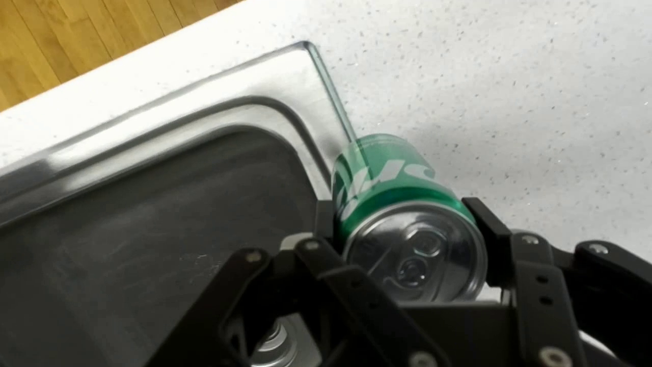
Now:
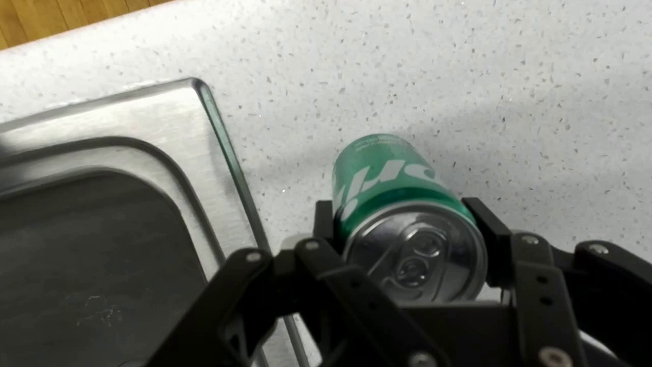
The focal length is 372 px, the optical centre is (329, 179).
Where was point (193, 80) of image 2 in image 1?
[304, 43]
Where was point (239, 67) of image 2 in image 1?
[338, 27]
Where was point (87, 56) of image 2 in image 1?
[221, 35]
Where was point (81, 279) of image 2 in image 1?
[191, 242]
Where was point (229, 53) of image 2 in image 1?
[329, 17]
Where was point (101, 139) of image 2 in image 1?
[235, 100]
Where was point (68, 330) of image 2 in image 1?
[182, 288]
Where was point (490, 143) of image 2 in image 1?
[542, 62]
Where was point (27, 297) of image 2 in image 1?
[147, 263]
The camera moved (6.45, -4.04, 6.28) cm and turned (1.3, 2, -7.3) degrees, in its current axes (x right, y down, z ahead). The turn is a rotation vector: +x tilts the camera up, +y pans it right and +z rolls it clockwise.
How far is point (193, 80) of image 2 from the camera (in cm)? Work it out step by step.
Same point in image 1: (304, 43)
Lens distortion: small
Corrected for the turn = (304, 43) rotated by (-1.3, -2, 7.3) degrees = (308, 49)
Parallax in x = 308 - 193 = 115 px
Pixels from centre = 308 - 329 = -21 px
Depth = (focal length * move right - pixels from centre * move ahead) / parallax = (372 * 6.45 - (-21) * 6.28) / 115 = (2399.4 - (-131.88)) / 115 = 2531.28 / 115 = 22.0 cm
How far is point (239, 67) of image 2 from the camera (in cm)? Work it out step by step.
Same point in image 1: (338, 27)
Lens distortion: small
Corrected for the turn = (338, 27) rotated by (-1.3, -2, 7.3) degrees = (344, 38)
Parallax in x = 344 - 239 = 105 px
Pixels from centre = 344 - 329 = 15 px
Depth = (focal length * move right - pixels from centre * move ahead) / parallax = (372 * 6.45 - 15 * 6.28) / 105 = (2399.4 - 94.2) / 105 = 2305.2 / 105 = 22.0 cm
